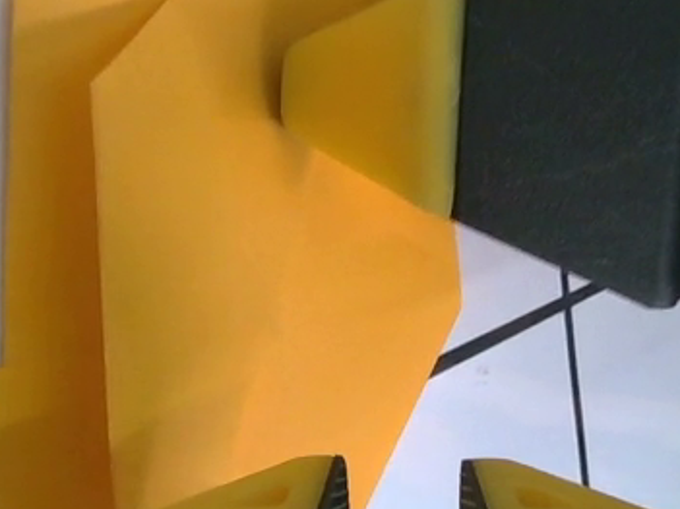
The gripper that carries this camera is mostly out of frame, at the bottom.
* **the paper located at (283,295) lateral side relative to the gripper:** Left
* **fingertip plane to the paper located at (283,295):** 5 cm
